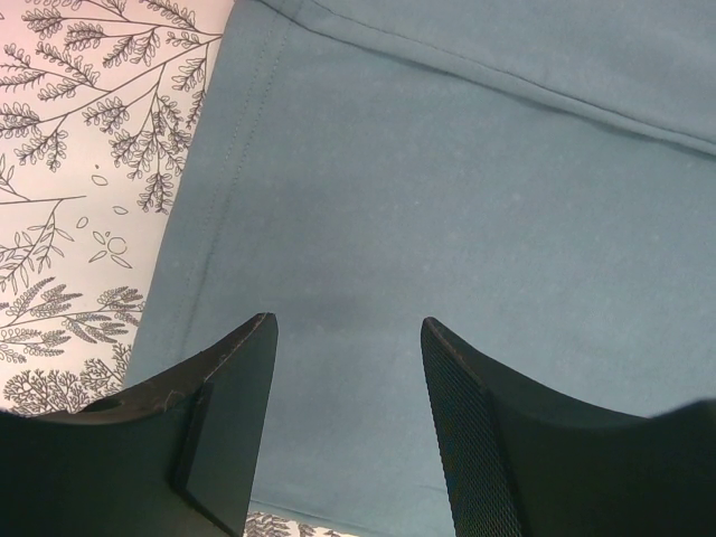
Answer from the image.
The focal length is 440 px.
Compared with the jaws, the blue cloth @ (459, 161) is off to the right.
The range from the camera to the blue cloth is 195 millimeters.
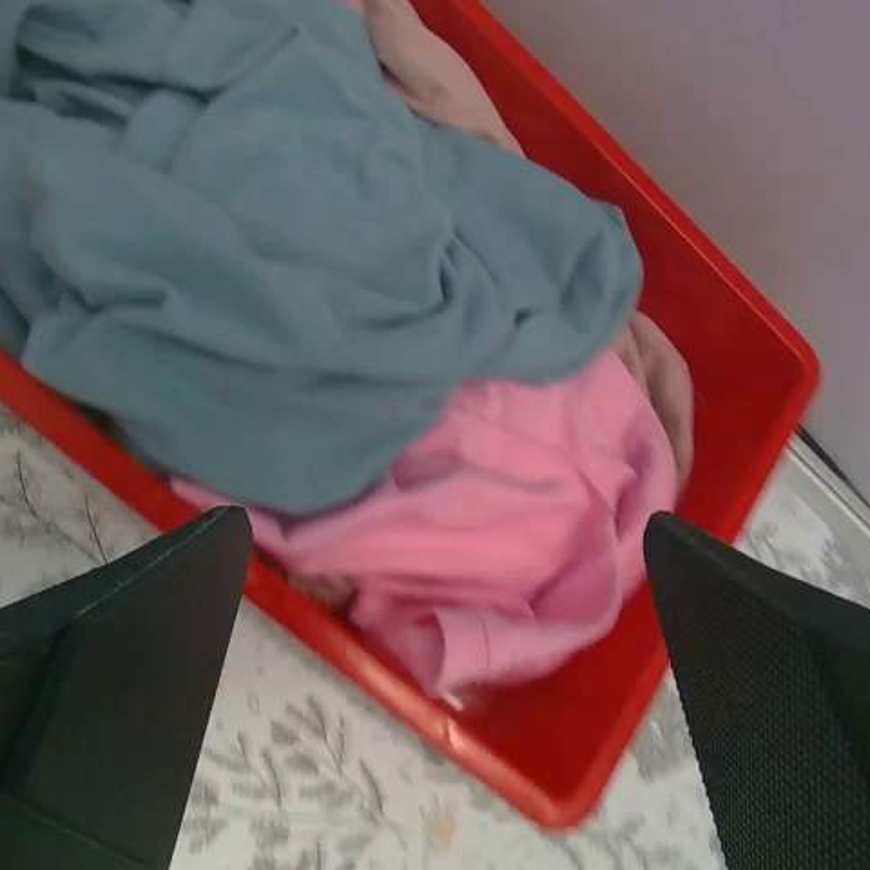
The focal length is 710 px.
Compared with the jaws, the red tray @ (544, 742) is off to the right.
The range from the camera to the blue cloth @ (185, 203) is 244 millimeters.
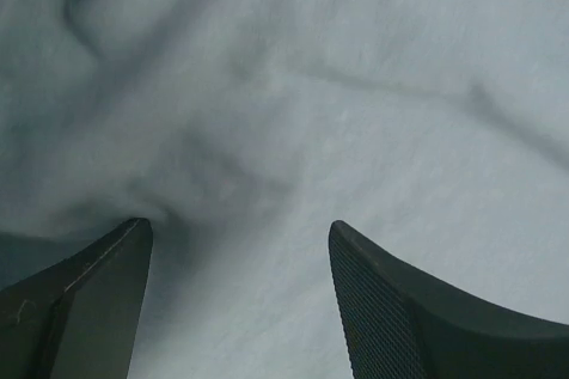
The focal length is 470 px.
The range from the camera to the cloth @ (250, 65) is 137 millimeters.
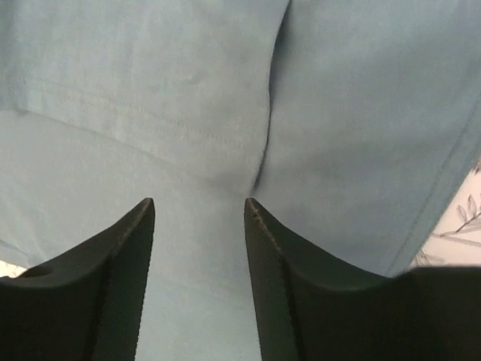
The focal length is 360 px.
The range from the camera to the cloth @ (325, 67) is 153 millimeters.
